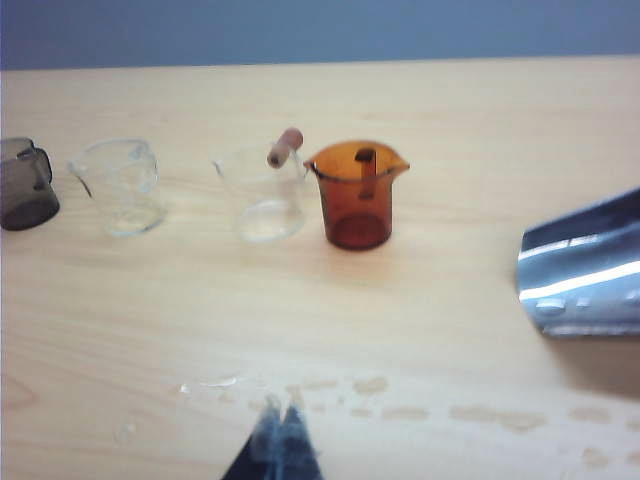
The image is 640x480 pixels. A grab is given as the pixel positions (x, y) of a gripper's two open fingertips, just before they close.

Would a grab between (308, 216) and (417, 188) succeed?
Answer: Yes

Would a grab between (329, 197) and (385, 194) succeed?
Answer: No

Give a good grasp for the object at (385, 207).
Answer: [[294, 200], [421, 191]]

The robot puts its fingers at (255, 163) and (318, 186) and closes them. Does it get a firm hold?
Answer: Yes

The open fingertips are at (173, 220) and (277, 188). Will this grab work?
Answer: No

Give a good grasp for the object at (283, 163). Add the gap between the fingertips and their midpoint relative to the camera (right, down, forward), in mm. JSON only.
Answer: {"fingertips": [[221, 199], [315, 164]], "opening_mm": 90, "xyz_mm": [-47, -49, 387]}

